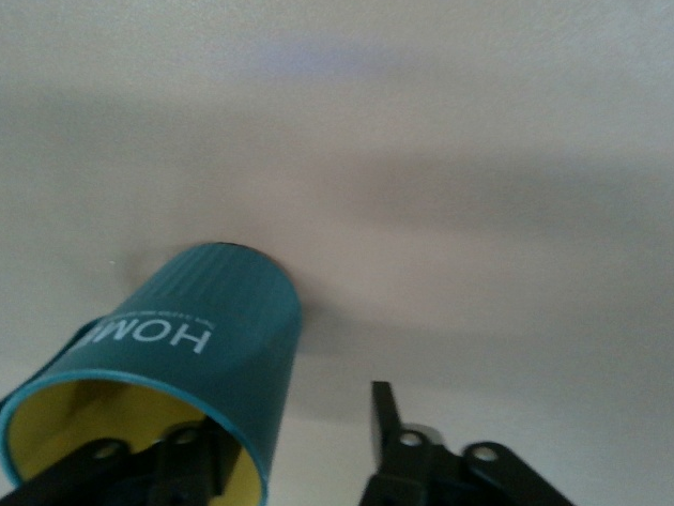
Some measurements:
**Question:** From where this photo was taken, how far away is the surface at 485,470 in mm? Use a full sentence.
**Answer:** The camera depth at the surface at 485,470 is 100 mm.

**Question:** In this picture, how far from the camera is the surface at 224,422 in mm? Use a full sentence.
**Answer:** The surface at 224,422 is at a depth of 117 mm.

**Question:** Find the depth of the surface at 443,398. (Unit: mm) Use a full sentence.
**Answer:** From where the picture was taken, the surface at 443,398 is about 227 mm away.

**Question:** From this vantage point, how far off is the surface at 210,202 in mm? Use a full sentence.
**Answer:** The photo places the surface at 210,202 at a depth of 190 mm.

